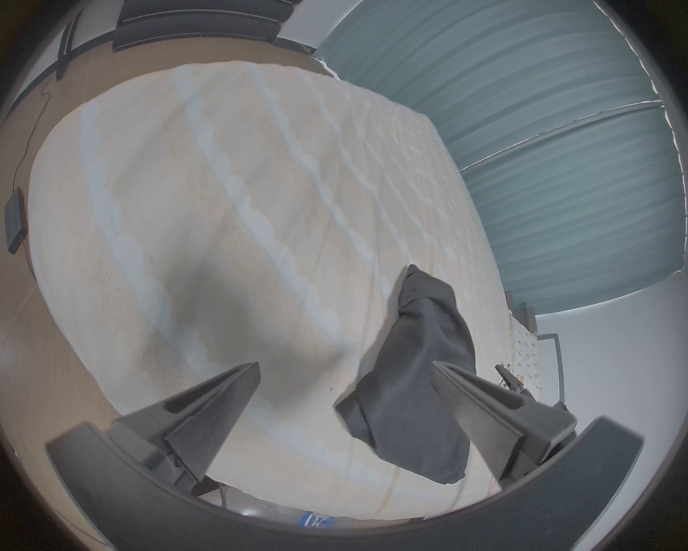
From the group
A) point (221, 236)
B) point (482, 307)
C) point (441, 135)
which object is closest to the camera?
point (221, 236)

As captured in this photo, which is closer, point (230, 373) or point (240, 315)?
point (230, 373)

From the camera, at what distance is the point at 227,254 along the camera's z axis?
9.9cm

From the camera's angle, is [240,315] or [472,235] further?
[472,235]

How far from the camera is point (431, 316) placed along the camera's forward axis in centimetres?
16.3

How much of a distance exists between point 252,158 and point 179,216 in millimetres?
68

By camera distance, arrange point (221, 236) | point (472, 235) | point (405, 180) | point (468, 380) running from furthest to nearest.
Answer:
point (472, 235) → point (405, 180) → point (221, 236) → point (468, 380)

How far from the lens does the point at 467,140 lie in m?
1.02

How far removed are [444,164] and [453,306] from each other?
72.3cm

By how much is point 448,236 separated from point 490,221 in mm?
1376

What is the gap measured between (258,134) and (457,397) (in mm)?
211

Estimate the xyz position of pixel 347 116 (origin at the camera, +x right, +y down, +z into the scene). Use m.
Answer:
(0.005, -0.225, 0.212)

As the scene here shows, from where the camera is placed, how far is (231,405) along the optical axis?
2.45 inches

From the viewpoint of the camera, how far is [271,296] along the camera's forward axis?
4.49 inches

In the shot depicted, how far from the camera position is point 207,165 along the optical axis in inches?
3.64

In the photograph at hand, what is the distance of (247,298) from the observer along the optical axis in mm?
103

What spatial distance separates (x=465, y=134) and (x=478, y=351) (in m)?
1.48

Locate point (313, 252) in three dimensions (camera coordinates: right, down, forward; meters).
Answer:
(-0.023, -0.018, 0.141)

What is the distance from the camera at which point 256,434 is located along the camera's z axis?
86 millimetres

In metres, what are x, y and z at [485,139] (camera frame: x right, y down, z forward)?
(1.018, -0.986, 0.937)

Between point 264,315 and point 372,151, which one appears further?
point 372,151

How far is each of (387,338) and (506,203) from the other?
1.68 meters

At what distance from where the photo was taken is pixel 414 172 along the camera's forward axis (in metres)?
0.33
